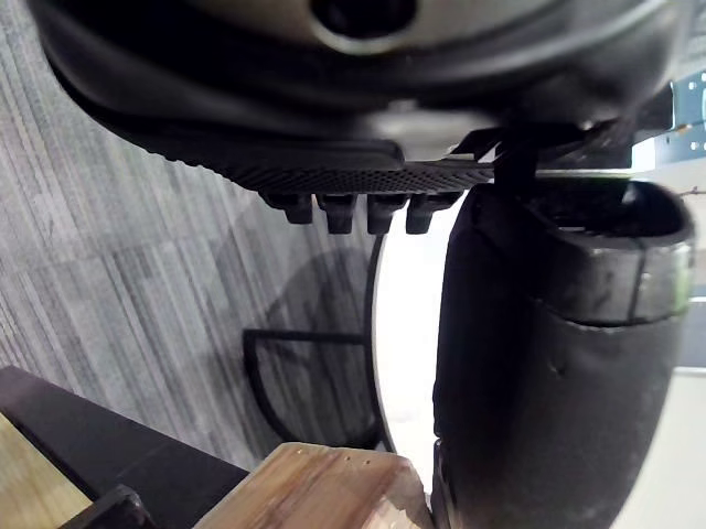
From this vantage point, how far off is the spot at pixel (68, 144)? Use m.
Maybe 0.610 meters.
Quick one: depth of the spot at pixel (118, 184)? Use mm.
Roughly 670 millimeters from the viewpoint.
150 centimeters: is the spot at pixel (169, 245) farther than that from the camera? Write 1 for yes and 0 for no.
0
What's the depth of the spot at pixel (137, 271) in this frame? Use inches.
The depth is 27.3 inches.
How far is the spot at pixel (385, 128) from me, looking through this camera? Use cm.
Its depth is about 4.7 centimeters.
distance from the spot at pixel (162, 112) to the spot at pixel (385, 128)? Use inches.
Estimated: 1.9 inches.
